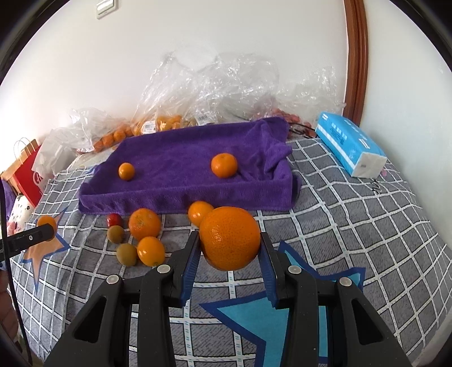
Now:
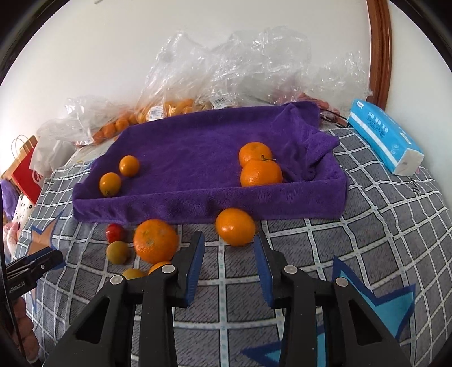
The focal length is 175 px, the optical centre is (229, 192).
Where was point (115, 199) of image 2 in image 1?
[115, 194]
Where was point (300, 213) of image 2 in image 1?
[254, 206]
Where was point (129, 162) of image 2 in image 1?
[126, 168]
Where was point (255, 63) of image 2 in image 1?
[232, 85]
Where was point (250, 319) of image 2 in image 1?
[208, 281]
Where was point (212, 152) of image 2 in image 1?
[193, 161]
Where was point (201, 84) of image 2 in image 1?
[188, 102]
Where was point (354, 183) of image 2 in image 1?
[306, 183]
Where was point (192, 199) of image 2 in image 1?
[172, 194]
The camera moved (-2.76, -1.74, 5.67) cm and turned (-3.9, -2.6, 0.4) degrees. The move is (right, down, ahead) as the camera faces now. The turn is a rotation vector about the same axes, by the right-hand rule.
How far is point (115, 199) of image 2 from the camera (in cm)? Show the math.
Same point in image 1: (115, 194)
Lens distortion: too large to triangulate
Depth ~ 15.3 cm
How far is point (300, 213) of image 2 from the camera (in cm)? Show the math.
Same point in image 1: (254, 206)
Lens distortion: too large to triangulate
Depth ~ 15.3 cm
